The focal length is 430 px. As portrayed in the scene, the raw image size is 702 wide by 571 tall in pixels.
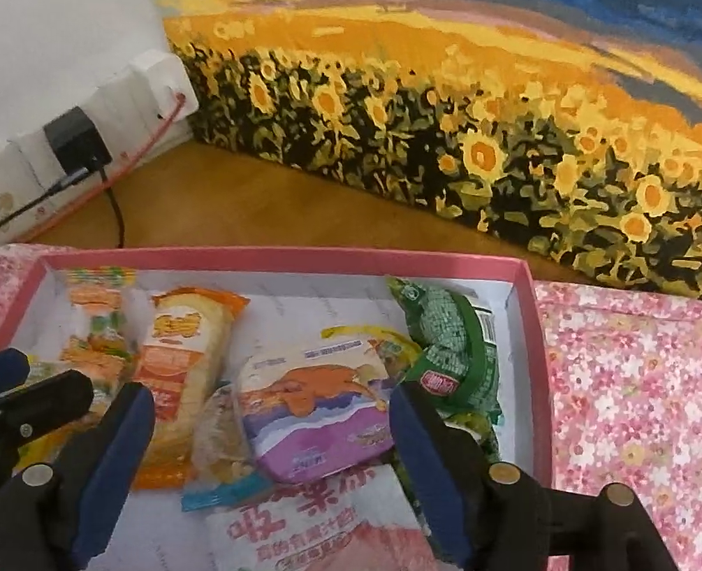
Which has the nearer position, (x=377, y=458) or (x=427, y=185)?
(x=377, y=458)

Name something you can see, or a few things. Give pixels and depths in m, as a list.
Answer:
- purple packet (314, 423): 0.140 m
- shallow pink box (541, 366): 0.161 m
- white-pink jelly pouch (330, 561): 0.120 m
- green packet (454, 345): 0.159 m

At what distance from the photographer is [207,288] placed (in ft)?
0.698

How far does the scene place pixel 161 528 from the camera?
6.10 inches

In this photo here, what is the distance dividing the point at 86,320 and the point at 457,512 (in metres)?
0.207

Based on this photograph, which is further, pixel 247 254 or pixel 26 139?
pixel 26 139

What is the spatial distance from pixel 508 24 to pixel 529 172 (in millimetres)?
84

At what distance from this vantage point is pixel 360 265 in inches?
8.04

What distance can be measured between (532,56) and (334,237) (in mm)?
170

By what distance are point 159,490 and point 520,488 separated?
0.521 feet

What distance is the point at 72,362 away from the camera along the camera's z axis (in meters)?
0.182

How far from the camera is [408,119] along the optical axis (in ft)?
0.824

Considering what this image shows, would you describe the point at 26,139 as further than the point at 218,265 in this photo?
Yes

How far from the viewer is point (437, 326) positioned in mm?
165

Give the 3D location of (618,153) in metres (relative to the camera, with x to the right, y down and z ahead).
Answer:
(0.144, -0.066, 0.187)

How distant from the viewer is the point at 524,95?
199 millimetres

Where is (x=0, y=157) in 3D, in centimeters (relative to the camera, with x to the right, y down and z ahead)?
(-29.2, -11.0, 26.2)

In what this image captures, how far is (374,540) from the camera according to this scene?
12.2 cm
